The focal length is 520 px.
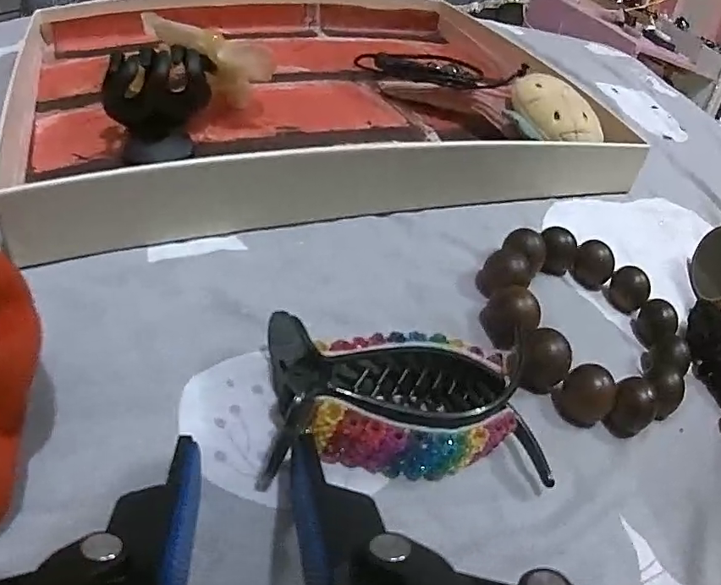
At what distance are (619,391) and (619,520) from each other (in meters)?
0.043

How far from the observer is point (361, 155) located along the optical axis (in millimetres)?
188

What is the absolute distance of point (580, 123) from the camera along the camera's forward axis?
0.256 m

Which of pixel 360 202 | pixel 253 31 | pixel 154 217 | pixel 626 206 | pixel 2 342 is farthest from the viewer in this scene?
pixel 253 31

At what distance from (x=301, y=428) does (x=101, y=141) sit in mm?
179

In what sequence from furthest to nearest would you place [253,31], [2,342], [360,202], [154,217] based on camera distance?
1. [253,31]
2. [360,202]
3. [154,217]
4. [2,342]

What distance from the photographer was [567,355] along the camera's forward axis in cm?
16.3

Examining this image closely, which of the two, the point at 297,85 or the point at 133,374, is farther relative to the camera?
the point at 297,85

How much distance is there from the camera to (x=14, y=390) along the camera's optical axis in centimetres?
9.5

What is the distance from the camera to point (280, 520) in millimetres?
119

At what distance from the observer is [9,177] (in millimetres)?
157

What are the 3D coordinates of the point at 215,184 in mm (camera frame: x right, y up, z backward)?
(-48, 37, -170)

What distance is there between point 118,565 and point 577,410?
142 millimetres

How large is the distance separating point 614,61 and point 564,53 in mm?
103

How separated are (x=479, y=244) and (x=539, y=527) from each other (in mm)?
119

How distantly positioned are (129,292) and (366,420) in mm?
91

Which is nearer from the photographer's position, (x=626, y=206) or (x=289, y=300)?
(x=289, y=300)

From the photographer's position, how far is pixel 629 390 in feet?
0.520

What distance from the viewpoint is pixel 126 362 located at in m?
0.141

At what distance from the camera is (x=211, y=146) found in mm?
227

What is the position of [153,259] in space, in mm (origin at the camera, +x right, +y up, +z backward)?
(-72, 12, -172)

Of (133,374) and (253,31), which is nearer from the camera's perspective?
(133,374)

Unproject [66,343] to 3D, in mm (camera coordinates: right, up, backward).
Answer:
(-88, -15, -139)
